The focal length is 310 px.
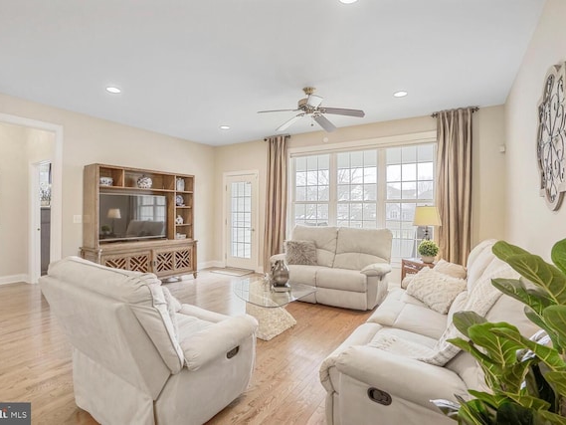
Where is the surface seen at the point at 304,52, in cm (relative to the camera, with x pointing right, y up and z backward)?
(20, 148, -284)

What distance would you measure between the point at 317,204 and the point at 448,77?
9.78 feet

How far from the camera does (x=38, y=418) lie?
1863 millimetres

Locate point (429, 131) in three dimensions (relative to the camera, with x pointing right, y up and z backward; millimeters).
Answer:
(2203, 1215, -4651)

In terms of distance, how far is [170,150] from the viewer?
237 inches

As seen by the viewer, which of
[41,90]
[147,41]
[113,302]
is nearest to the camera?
[113,302]

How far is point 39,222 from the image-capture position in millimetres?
5344

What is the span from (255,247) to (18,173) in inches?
174

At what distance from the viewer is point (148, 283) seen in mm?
1485

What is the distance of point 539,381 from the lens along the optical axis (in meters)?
0.77

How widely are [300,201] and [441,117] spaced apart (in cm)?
270

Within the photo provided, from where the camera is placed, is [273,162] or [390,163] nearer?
[390,163]

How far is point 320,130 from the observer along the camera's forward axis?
5.59 m

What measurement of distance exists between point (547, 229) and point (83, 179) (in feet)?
18.3

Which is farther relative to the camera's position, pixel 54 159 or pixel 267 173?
pixel 267 173

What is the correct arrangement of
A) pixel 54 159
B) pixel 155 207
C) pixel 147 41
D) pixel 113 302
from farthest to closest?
pixel 155 207 > pixel 54 159 > pixel 147 41 > pixel 113 302

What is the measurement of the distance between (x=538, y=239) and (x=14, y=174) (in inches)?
287

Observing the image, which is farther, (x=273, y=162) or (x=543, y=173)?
(x=273, y=162)

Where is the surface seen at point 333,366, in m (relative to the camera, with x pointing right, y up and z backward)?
(0.27, -0.83, -1.67)

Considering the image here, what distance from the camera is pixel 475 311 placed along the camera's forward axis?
157 cm

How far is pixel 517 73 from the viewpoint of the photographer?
3214 mm

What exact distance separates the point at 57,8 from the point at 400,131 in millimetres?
4406

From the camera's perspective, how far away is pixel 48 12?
2.29 meters
